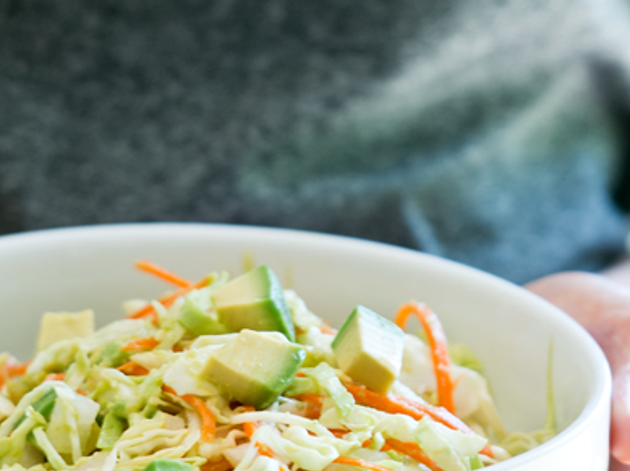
Q1. Check whether the diced avocado seen at (255, 366) measures more than 0.034 m from side to side.
A) No B) Yes
A1. A

Q2. How wide does the hand have to open to take the shredded carrot seen at (410, 410), in m?
A2. 0.004 m

Q3. please estimate depth for the orange carrot shred seen at (433, 348)
A) 0.498 m B) 0.852 m
A3. A

